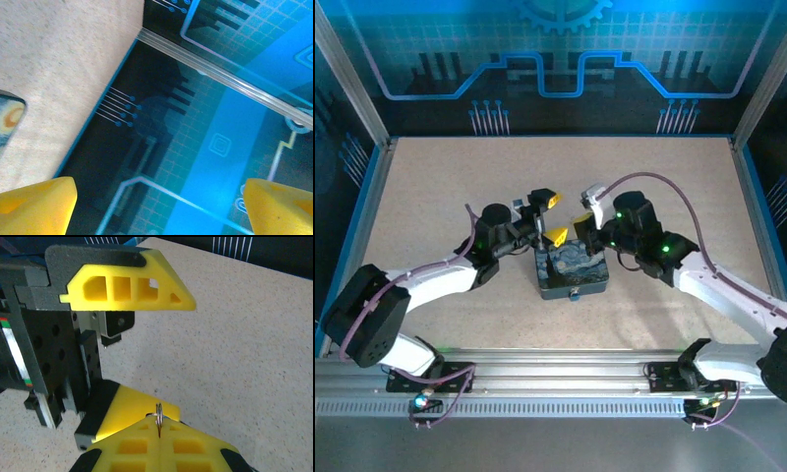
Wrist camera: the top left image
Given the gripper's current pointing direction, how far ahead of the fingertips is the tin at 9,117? Roughly 7.3 centimeters ahead of the tips.
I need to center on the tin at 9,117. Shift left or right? I'm going with left.
